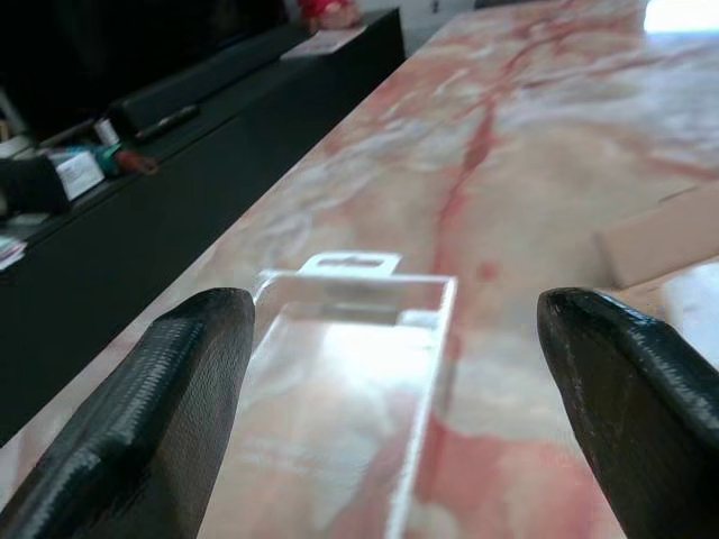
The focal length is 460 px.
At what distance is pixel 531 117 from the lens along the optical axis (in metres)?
0.352

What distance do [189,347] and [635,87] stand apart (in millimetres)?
400

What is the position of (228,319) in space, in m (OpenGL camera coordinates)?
(-0.025, -0.010, -0.084)

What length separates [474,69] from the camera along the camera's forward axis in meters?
0.477

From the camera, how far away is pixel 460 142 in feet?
1.135

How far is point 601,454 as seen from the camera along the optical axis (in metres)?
0.078

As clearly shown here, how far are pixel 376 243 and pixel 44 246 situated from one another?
2.376 ft

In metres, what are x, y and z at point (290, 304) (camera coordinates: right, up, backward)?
(-0.038, -0.020, -0.235)

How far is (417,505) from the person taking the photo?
143 millimetres

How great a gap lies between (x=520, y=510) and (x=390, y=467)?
42 millimetres

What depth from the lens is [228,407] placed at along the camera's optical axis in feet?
0.276

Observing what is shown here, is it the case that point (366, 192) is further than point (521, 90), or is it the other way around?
point (521, 90)

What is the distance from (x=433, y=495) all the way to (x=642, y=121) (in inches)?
11.34

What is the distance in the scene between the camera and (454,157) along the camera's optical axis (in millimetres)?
327

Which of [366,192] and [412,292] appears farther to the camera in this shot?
[366,192]

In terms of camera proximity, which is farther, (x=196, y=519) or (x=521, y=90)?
(x=521, y=90)

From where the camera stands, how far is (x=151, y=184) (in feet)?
2.962
